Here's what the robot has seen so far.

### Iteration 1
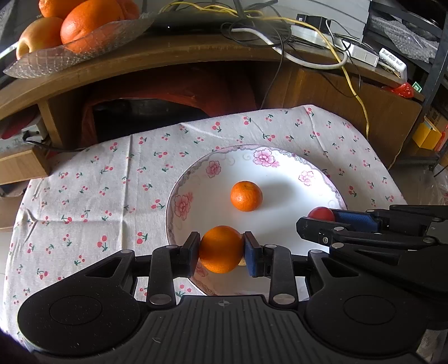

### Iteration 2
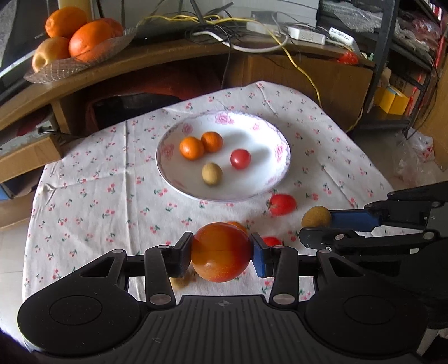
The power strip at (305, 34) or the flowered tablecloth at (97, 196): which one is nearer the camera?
flowered tablecloth

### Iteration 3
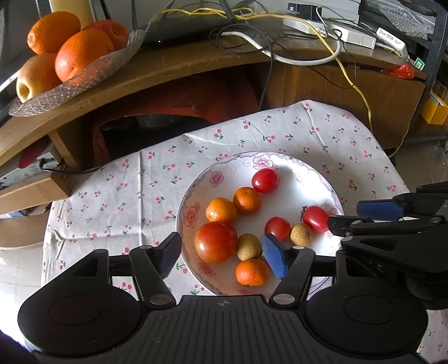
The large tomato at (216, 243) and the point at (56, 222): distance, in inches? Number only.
11.0
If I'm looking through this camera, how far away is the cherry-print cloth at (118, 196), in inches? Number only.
11.2
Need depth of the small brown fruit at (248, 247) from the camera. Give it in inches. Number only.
7.9
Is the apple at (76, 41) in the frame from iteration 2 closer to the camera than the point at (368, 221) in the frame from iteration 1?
no
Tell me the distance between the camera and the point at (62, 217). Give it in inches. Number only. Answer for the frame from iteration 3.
10.5

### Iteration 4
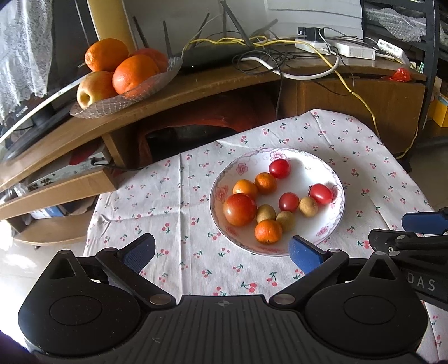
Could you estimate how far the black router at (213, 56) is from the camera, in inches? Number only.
15.9
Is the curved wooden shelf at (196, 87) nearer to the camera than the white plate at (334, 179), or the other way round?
white plate
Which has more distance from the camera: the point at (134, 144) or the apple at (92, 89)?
point at (134, 144)
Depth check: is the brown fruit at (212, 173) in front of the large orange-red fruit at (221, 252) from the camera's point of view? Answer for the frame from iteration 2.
no

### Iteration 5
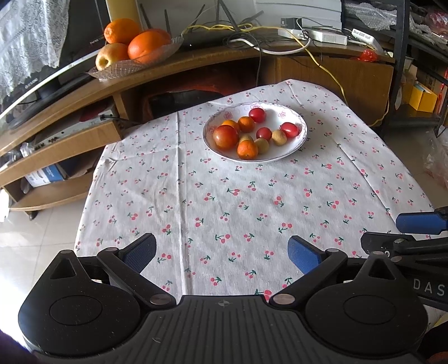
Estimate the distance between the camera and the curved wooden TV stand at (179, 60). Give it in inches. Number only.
15.5
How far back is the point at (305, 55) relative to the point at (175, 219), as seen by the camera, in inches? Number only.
5.8
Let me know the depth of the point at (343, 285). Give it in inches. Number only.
2.4
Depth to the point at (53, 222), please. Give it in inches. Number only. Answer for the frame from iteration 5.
25.7
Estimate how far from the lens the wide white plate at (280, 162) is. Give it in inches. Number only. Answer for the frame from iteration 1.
9.6
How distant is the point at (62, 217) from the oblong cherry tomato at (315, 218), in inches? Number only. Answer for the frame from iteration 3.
14.5
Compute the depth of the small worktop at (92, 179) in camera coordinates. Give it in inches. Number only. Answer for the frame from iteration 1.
9.6
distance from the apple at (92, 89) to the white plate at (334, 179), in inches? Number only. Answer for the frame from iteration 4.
16.4
